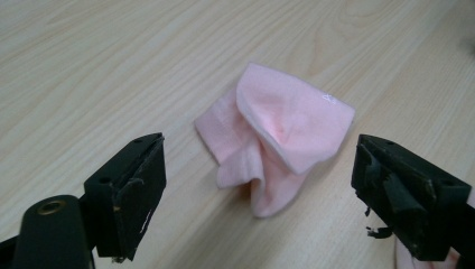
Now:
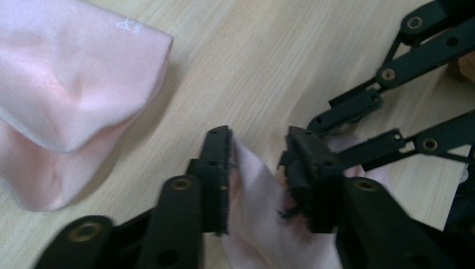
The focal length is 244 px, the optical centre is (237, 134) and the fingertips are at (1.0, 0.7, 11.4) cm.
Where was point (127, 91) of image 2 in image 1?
[321, 140]
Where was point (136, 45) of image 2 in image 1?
[332, 111]
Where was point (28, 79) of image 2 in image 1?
[261, 123]
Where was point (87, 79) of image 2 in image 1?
[297, 128]
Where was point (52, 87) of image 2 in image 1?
[271, 130]
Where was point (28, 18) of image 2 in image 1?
[277, 87]
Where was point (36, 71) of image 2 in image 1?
[265, 118]
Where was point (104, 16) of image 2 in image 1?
[315, 90]
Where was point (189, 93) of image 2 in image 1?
[354, 149]
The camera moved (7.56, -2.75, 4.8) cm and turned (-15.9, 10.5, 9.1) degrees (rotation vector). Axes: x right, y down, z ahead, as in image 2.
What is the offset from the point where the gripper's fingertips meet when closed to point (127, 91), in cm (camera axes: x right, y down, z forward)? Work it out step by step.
Match in image 1: (321, 140)
Lens distortion: small
Without the rotation = (321, 140) rotated by (15.9, -10.5, -9.1) degrees = (270, 62)
Shift in x = 270 - 127 = 143 px
Pixels from centre = 270 - 237 = 33 px
Depth = (focal length * move right - pixels from centre * move ahead) / shift = (244 * 7.56 - 33 * 4.8) / 143 = (1844.64 - 158.4) / 143 = 1686.24 / 143 = 11.8 cm
Right of the camera = (x - centre x) * depth / focal length = (127 - 237) * 11.8 / 244 = -5.3 cm
Down from the camera = (y - centre y) * depth / focal length = (91 - 134) * 11.8 / 244 = -2.1 cm
Offset = (right, down, depth) - fingertips = (-5.3, -2.1, 11.8) - (1.0, 0.7, 11.4) = (-6.3, -2.8, 0.4) cm
Between the fingers? no
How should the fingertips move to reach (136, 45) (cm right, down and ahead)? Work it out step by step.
Match in image 1: (332, 111)
Lens distortion: small
Without the rotation = (332, 111) rotated by (15.9, -10.5, -9.1) degrees = (278, 30)
Shift in x = 278 - 136 = 142 px
Pixels from centre = 278 - 237 = 41 px
Depth = (focal length * move right - pixels from centre * move ahead) / shift = (244 * 7.56 - 41 * 4.8) / 142 = (1844.64 - 196.8) / 142 = 1647.84 / 142 = 11.6 cm
Right of the camera = (x - centre x) * depth / focal length = (136 - 237) * 11.6 / 244 = -4.8 cm
Down from the camera = (y - centre y) * depth / focal length = (45 - 134) * 11.6 / 244 = -4.2 cm
Offset = (right, down, depth) - fingertips = (-4.8, -4.2, 11.6) - (1.0, 0.7, 11.4) = (-5.8, -4.9, 0.2) cm
Between the fingers? no
